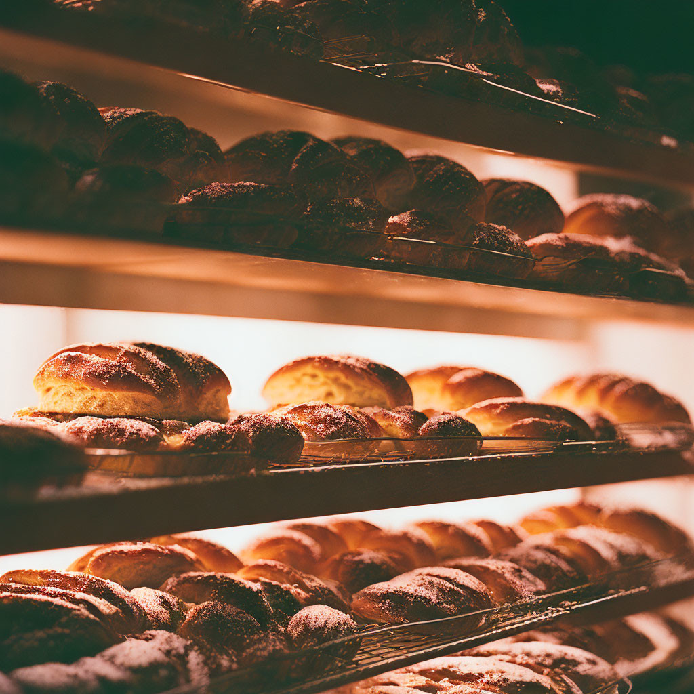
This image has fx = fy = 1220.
Question: How far would I have to move to get from the baked bun at (133, 382) to pixel (246, 58) in a straight line? No need to be exact. Spell it out.
Answer: two hundred twenty-seven millimetres

Question: Check the photo: how much farther is pixel (189, 102) than pixel (246, 58)? No need to be exact. Spell it out.
Answer: one hundred thirty-nine millimetres

Question: Between pixel (221, 242) and pixel (26, 520), what's closest to the camera?
Answer: pixel (26, 520)

Question: Compute the depth of the baked bun at (133, 382) in camera coordinates. No need to be exact. Spell it out.
Answer: seven hundred ninety-nine millimetres

Question: Measure the straight-line distance from pixel (189, 102) to pixel (221, 242). No need to be exact. Spell it out.
Answer: two hundred two millimetres

